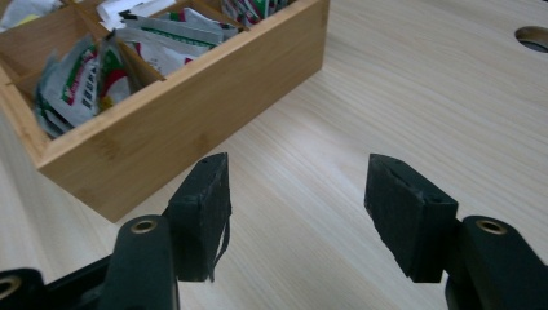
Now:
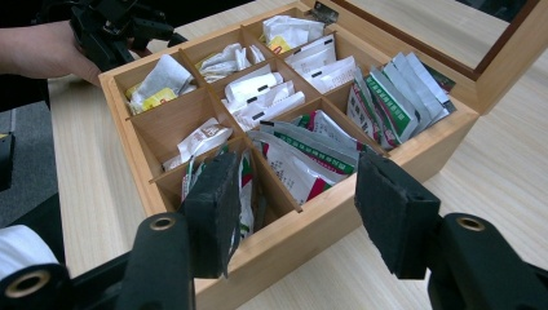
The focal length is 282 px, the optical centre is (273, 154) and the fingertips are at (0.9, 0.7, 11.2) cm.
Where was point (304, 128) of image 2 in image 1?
[170, 20]
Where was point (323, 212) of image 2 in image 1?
[184, 77]
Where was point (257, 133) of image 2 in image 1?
[124, 31]
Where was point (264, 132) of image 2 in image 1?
[130, 28]
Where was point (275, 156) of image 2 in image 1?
[149, 54]
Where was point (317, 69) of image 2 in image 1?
out of view
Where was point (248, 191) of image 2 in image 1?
[125, 88]
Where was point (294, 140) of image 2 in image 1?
[162, 31]
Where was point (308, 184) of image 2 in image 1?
[177, 66]
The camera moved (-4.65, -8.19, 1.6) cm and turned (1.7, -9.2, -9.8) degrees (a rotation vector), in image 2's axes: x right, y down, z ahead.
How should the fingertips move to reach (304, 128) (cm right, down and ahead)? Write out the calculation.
Match in image 1: (170, 20)
Lens distortion: small
Without the rotation = (170, 20) rotated by (-1.7, 9.2, 9.8) degrees = (242, 24)
Disparity in y = 24 - 128 = -104 px
Pixels from centre = 24 - 154 = -130 px
Depth = (focal length * move down - pixels from centre * move ahead) / disparity = (282 * (-8.19) - (-130) * 1.6) / (-104) = (-2309.58 - (-208)) / (-104) = -2101.58 / (-104) = 20.2 cm
Right of the camera = (x - centre x) * depth / focal length = (304 - 273) * 20.2 / 282 = 2.2 cm
Down from the camera = (y - centre y) * depth / focal length = (128 - 154) * 20.2 / 282 = -1.9 cm
Offset = (right, down, depth) - fingertips = (2.2, -1.9, 20.2) - (0.9, 0.7, 11.2) = (1.3, -2.6, 9.0) cm
Would the fingertips close on that exact spot? no
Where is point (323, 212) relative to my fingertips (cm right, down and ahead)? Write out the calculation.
Match in image 1: (184, 77)
Lens distortion: small
Without the rotation = (184, 77) rotated by (-1.7, 9.2, 9.8) degrees = (245, 79)
Disparity in y = 79 - 212 = -133 px
Pixels from centre = 79 - 154 = -75 px
Depth = (focal length * move down - pixels from centre * move ahead) / disparity = (282 * (-8.19) - (-75) * 1.6) / (-133) = (-2309.58 - (-120)) / (-133) = -2189.58 / (-133) = 16.5 cm
Right of the camera = (x - centre x) * depth / focal length = (323 - 273) * 16.5 / 282 = 2.9 cm
Down from the camera = (y - centre y) * depth / focal length = (212 - 154) * 16.5 / 282 = 3.4 cm
Offset = (right, down, depth) - fingertips = (2.9, 3.4, 16.5) - (0.9, 0.7, 11.2) = (2.0, 2.7, 5.3) cm
Would the fingertips close on that exact spot? no
